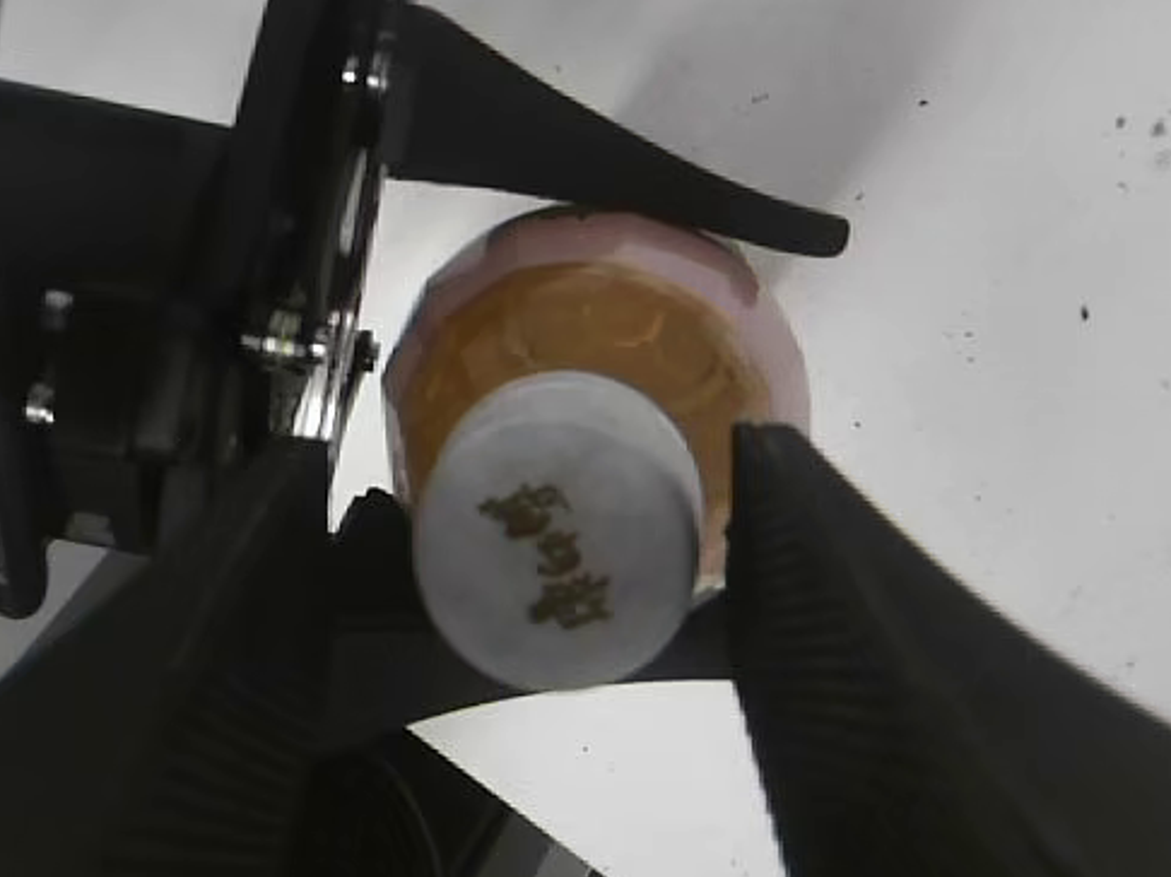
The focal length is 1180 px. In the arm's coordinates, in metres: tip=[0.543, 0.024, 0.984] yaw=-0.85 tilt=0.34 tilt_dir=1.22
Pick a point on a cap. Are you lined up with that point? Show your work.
Cap: at (560, 540)
Where the gripper would land: (531, 518)
Gap right in the image ≈ 0.005 m
Gap up in the image ≈ 0.004 m
Image right, in the arm's axes = (cos(yaw), sin(yaw)) = (cos(-0.85), sin(-0.85)) = (0.660, -0.751)
Image up, in the arm's axes = (-sin(yaw), cos(yaw)) = (0.751, 0.660)
Move = gap right * image right + gap up * image up = 0.005 * (0.660, -0.751) + 0.004 * (0.751, 0.660) = (0.006, -0.001) m
Target = tip + move = (0.543, 0.024) + (0.006, -0.001) = (0.549, 0.023) m
Length of the move = sqrt(0.006^2 + (-0.001)^2) = 0.006 m
Lined up (within 0.02 m)? 0.006 < 0.02, so yes
